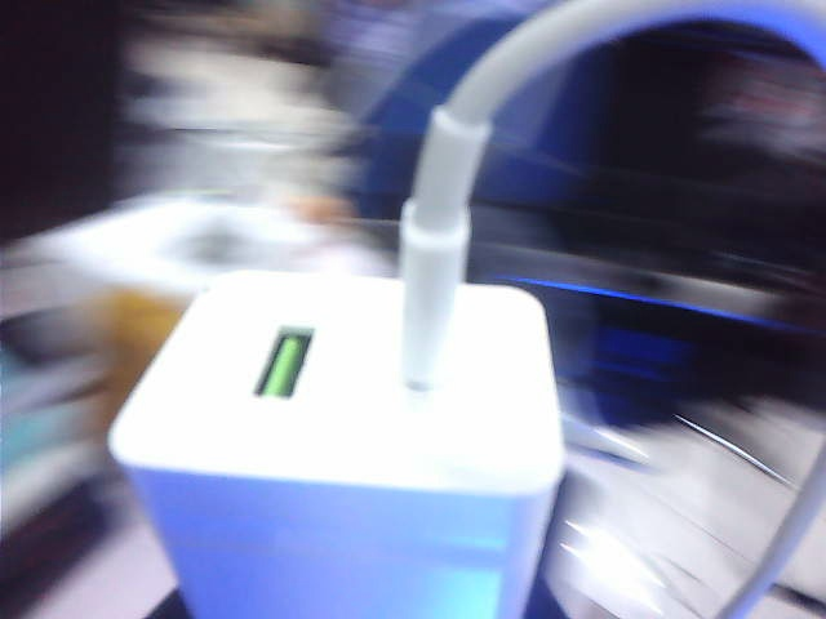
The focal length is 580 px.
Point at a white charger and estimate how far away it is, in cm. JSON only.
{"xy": [350, 451], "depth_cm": 5.5}
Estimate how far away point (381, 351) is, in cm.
6.6
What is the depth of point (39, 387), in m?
0.38
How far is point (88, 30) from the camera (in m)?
0.34
